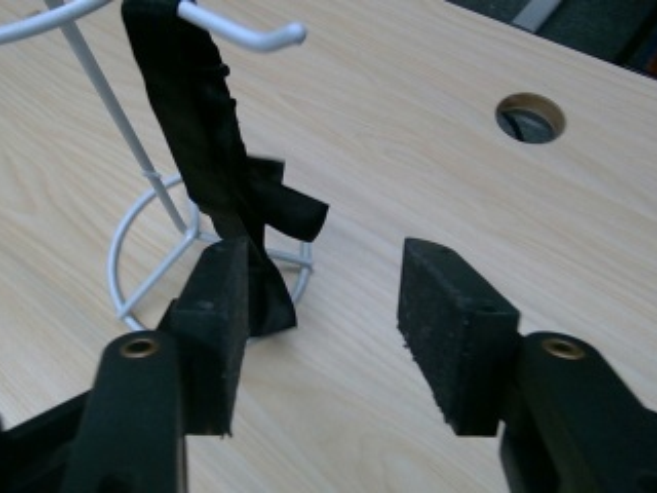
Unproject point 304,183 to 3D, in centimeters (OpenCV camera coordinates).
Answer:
(-1.8, -4.5, 31.9)

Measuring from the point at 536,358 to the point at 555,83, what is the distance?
1.167ft

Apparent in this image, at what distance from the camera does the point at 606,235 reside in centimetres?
30.2

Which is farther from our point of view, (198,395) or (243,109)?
(243,109)

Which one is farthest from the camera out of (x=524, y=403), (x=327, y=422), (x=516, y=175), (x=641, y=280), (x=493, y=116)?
(x=493, y=116)

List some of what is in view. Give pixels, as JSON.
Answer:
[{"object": "black fabric bow tie", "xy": [226, 179]}]

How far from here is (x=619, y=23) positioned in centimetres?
137.4

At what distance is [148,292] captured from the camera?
281 millimetres

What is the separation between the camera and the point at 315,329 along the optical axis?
0.271 meters

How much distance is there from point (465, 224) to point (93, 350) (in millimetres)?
251

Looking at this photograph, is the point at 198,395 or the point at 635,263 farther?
the point at 635,263

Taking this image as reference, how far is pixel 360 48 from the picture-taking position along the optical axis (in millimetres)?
379

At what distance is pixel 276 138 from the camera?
33.7cm

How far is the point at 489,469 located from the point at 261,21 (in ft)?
1.256

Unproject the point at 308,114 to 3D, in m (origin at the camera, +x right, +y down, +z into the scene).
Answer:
(-0.016, -0.103, 0.348)

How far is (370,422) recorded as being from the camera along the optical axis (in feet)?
0.812

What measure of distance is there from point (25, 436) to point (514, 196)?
31.2 cm

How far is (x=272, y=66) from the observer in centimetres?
37.1
